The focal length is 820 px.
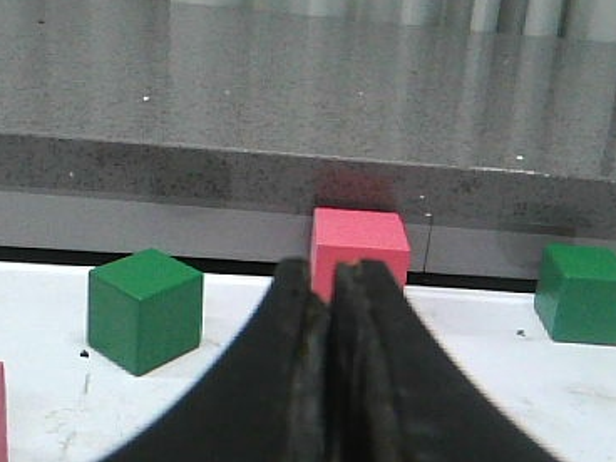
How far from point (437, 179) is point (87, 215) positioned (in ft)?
0.811

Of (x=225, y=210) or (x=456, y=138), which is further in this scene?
(x=456, y=138)

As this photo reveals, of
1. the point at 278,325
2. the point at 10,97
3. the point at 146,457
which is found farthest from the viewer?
the point at 10,97

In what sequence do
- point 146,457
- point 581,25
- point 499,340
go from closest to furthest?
1. point 146,457
2. point 499,340
3. point 581,25

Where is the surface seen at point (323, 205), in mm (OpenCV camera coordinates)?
(11, -18, 583)

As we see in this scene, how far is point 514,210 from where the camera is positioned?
584mm

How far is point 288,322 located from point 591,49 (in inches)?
43.40

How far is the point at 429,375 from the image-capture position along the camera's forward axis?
0.088 m

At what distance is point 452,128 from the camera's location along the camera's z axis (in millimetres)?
660

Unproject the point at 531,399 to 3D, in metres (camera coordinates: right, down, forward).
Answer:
(0.130, 0.097, 0.489)

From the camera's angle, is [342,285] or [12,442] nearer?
[342,285]

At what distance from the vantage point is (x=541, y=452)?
0.074 m

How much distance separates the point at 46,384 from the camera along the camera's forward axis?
0.469 meters

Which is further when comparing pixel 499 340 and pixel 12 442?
pixel 499 340

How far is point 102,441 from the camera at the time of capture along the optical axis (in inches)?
16.88

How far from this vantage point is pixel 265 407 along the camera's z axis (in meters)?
0.079

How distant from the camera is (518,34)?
1.179 m

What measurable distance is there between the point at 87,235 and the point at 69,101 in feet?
0.378

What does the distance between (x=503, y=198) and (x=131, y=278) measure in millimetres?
264

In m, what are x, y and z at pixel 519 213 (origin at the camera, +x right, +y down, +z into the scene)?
(0.151, -0.012, 0.585)

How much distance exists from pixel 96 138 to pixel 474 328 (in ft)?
0.939

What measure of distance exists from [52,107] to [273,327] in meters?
0.559

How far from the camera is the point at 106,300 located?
1.575 ft
